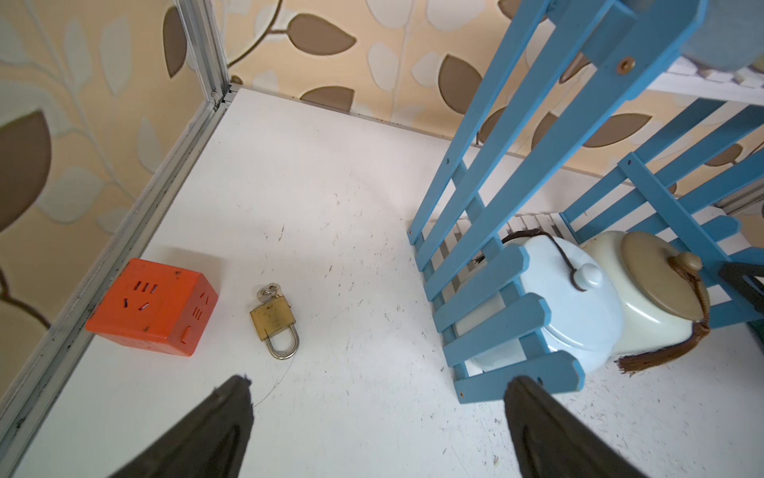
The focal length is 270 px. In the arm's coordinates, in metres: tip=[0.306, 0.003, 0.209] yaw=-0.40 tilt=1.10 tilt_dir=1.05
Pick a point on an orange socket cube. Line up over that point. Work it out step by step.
Orange socket cube: at (153, 306)
Where the gripper would land: (333, 421)
Gap right in the image: about -0.156 m
Gap up in the image: about 0.069 m
Image right, in the arm's axes = (cos(yaw), sin(yaw)) = (cos(-0.40), sin(-0.40)) = (0.921, -0.389)
Image up, in the arm's axes = (-sin(yaw), cos(yaw)) = (0.389, 0.921)
Move = gap right * image right + gap up * image up = -0.156 * (0.921, -0.389) + 0.069 * (0.389, 0.921) = (-0.117, 0.124) m
New position = tip + move = (0.306, 0.003) + (-0.117, 0.124) = (0.189, 0.127) m
Distance to move = sqrt((-0.117)^2 + 0.124^2) = 0.170 m
Lined up before the move (within 0.02 m)? 0.170 >= 0.02, so no
